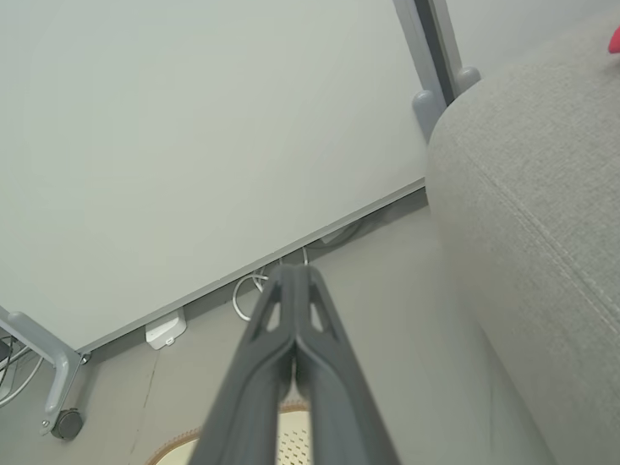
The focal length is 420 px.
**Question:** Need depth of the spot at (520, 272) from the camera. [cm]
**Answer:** That's 28.2 cm.

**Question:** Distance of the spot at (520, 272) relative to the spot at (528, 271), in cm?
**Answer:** It comes to 0.8 cm.

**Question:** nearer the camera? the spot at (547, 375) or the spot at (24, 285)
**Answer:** It's the spot at (547, 375).

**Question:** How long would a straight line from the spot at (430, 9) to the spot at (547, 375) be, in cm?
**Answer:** It comes to 60.1 cm.

